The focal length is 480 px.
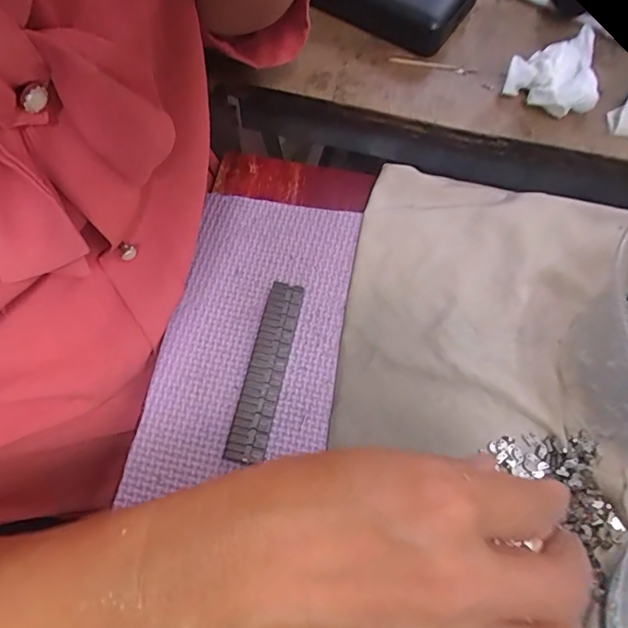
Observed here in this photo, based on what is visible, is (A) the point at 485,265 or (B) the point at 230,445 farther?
(A) the point at 485,265

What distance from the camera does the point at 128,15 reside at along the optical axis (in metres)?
0.193

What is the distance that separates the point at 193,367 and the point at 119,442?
0.272 feet

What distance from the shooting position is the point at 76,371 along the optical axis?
251mm

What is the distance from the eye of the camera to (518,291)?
0.278 m

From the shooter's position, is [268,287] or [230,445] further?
[268,287]

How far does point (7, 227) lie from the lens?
0.185 m

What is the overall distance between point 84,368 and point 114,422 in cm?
5.0

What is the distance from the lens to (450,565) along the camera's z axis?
129 mm

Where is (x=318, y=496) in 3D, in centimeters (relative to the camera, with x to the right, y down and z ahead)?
(0.1, 5.4, 14.1)

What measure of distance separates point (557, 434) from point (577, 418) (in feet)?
0.061

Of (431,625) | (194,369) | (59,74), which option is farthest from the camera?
(194,369)

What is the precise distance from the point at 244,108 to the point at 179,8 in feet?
0.411

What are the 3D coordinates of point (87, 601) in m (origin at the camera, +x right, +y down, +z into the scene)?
(-0.063, 0.080, 0.135)

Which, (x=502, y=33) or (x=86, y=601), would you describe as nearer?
(x=86, y=601)

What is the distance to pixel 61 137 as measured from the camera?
0.638 ft

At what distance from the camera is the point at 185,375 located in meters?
0.258

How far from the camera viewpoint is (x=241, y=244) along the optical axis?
0.292m

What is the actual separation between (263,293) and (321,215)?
65mm

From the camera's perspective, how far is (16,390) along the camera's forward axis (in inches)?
9.54

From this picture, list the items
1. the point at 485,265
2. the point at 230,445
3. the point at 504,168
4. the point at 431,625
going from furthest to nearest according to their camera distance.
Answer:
the point at 504,168
the point at 485,265
the point at 230,445
the point at 431,625

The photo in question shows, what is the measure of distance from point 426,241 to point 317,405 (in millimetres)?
120

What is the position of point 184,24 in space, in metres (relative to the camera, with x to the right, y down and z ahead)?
(-0.057, -0.127, 0.211)
